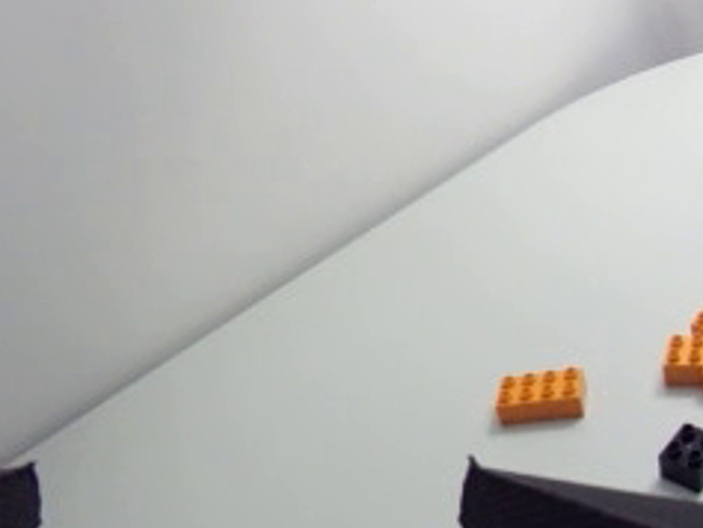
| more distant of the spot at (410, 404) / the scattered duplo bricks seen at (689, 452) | the spot at (410, 404) |
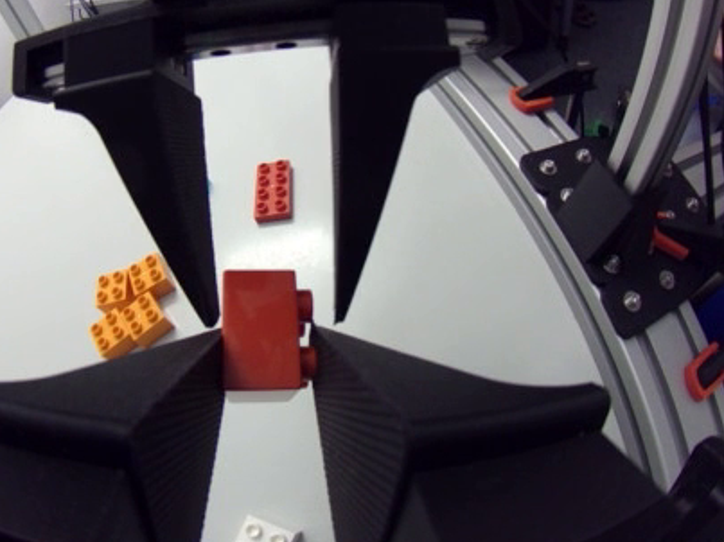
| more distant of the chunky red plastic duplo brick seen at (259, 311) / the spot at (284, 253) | the spot at (284, 253) |
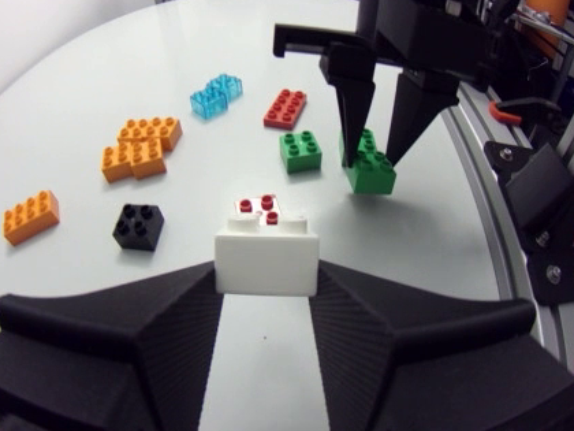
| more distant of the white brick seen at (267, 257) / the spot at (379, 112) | the spot at (379, 112) |
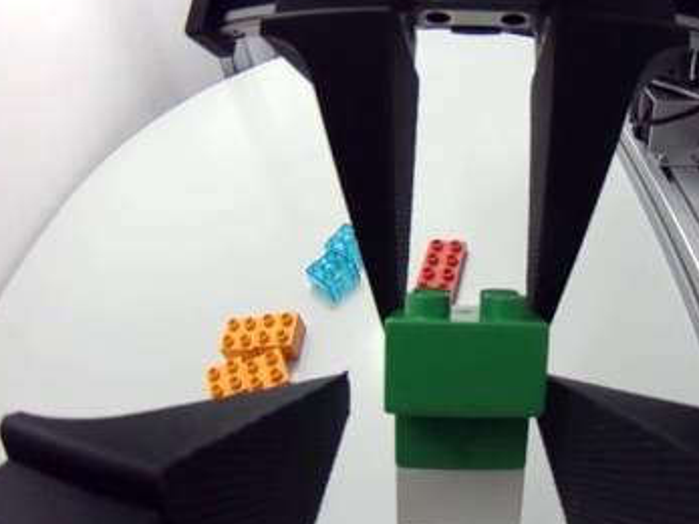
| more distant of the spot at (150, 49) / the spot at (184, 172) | the spot at (150, 49) |
